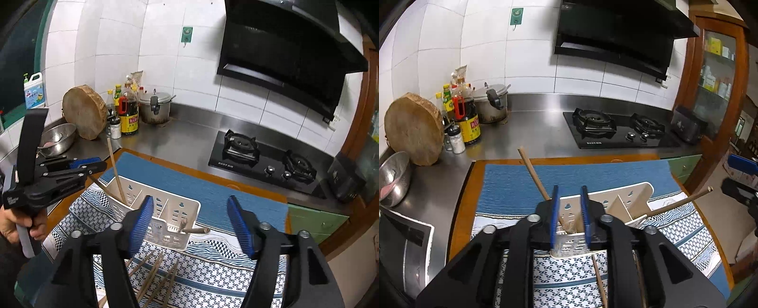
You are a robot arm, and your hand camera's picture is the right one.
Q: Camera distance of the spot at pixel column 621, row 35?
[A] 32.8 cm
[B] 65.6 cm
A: [B] 65.6 cm
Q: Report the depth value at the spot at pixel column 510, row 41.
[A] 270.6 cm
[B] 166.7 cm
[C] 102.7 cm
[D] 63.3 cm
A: [D] 63.3 cm
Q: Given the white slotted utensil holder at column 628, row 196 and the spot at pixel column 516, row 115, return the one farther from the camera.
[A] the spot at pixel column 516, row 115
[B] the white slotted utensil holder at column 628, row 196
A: [A] the spot at pixel column 516, row 115
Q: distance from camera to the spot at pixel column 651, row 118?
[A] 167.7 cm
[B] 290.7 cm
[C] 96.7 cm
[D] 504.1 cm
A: [C] 96.7 cm
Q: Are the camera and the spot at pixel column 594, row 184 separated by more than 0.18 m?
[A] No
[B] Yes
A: [B] Yes
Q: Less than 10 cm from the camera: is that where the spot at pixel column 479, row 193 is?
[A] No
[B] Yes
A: [A] No
